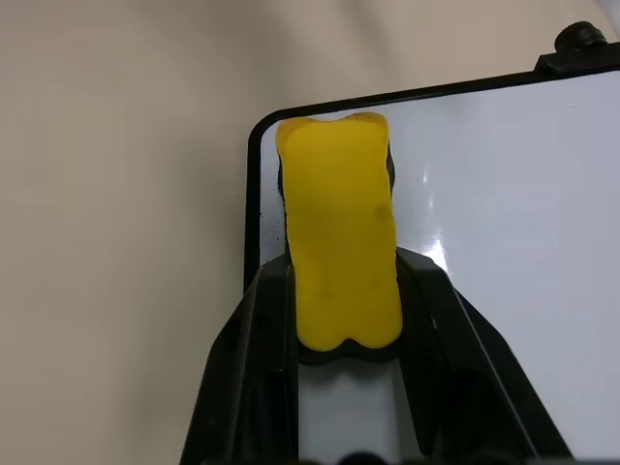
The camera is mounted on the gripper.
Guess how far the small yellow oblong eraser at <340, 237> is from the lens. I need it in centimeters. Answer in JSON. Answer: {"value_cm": 9.2}
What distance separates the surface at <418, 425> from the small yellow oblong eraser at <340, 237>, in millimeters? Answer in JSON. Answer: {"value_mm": 43}
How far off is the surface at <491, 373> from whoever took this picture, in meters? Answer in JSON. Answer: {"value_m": 0.061}
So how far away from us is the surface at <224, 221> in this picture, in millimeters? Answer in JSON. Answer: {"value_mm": 113}
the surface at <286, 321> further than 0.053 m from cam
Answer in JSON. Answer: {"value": true}
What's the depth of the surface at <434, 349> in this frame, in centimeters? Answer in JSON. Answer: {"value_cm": 6.6}
